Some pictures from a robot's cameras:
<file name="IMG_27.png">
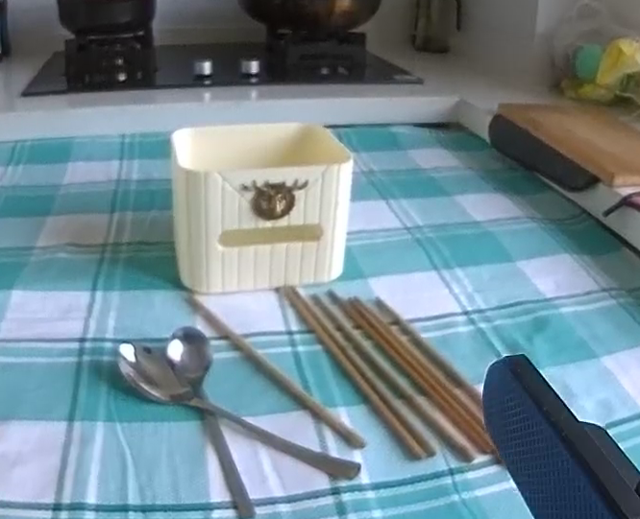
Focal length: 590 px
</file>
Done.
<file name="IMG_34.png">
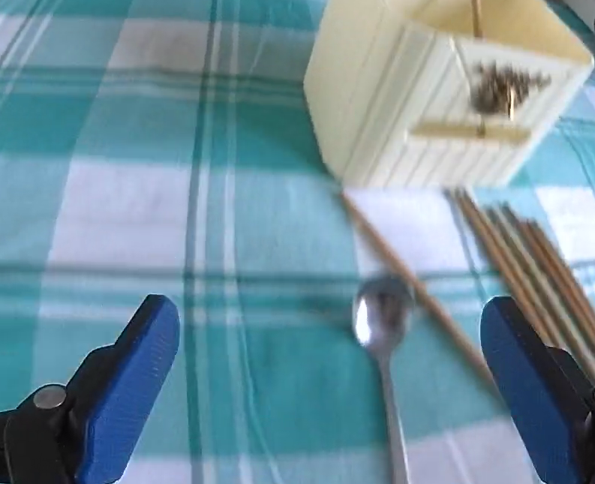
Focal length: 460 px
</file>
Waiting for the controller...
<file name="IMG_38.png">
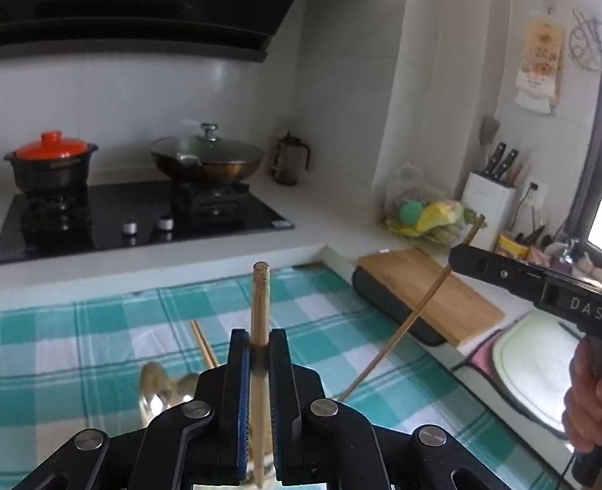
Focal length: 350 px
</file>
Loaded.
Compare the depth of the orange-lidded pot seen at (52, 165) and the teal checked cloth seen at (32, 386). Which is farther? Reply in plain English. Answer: Between the orange-lidded pot seen at (52, 165) and the teal checked cloth seen at (32, 386), the more distant from the lens is the orange-lidded pot.
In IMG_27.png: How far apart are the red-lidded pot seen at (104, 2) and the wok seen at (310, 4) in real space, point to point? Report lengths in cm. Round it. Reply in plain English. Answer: The distance separating the red-lidded pot seen at (104, 2) and the wok seen at (310, 4) is roughly 39 centimeters.
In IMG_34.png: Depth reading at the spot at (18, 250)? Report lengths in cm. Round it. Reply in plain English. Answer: Seen from the camera, the spot at (18, 250) lies at a depth of 23 centimeters.
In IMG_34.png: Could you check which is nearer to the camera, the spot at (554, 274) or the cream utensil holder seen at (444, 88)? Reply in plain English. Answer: Looking at the spot at (554, 274) and the cream utensil holder seen at (444, 88), what sits nearer the lens is the cream utensil holder seen at (444, 88).
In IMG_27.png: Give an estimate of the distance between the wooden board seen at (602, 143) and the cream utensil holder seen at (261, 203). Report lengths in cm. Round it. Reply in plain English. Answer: In the real scene, the wooden board seen at (602, 143) and the cream utensil holder seen at (261, 203) are separated by 56 centimeters, point to point.
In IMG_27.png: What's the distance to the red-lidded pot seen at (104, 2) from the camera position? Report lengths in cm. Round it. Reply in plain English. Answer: The red-lidded pot seen at (104, 2) has a depth from the camera of 99 centimeters.
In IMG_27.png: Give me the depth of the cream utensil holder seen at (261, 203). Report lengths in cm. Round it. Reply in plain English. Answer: Looking through the camera, the cream utensil holder seen at (261, 203) is about 52 centimeters away.
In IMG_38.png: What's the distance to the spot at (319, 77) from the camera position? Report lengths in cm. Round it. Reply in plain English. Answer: The camera sees the spot at (319, 77) at a depth of 114 centimeters.
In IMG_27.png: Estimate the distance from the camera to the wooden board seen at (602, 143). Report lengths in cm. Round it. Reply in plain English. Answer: The z-distance from the camera to the wooden board seen at (602, 143) is 79 centimeters.
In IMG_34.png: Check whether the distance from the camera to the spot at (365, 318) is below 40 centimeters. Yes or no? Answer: Yes.
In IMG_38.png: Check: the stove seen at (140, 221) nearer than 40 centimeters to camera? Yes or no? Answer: No.
